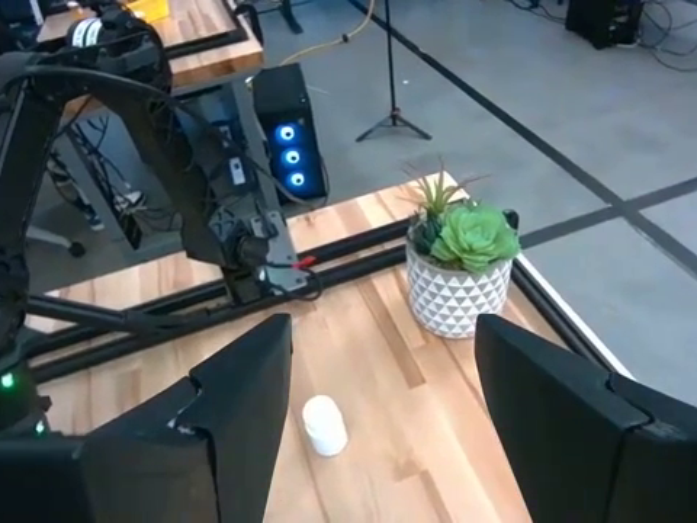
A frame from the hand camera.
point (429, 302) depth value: 0.60 metres
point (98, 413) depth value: 0.62 metres
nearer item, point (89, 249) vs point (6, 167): point (6, 167)
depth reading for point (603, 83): 2.82 metres
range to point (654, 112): 2.54 metres
